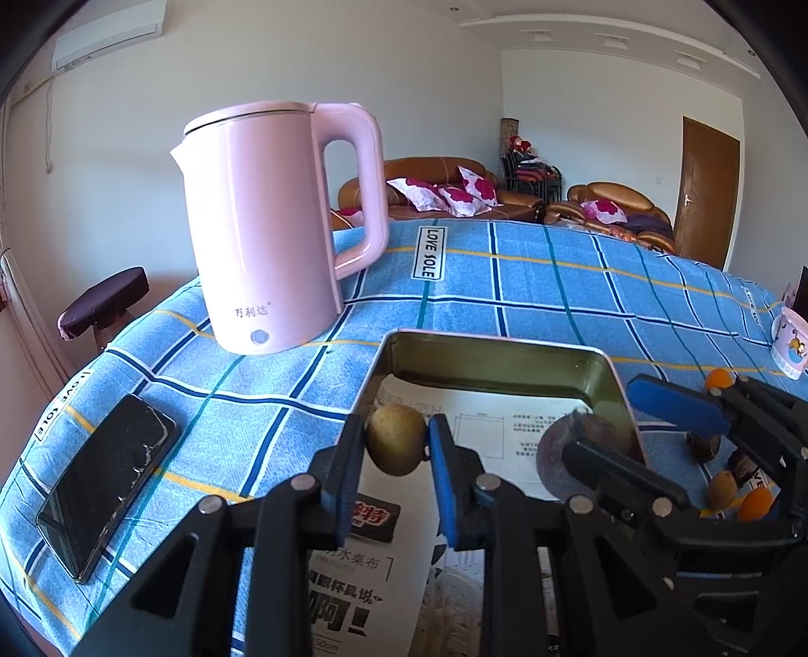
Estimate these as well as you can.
Query: Width of the small yellow-brown fruit at 397,429 please. (Unit: centimeters) Digits only.
Result: 2.1
Query: Who's farther from the camera here, the small yellow-brown fruit at 397,429 or the pink kettle?
Result: pink kettle
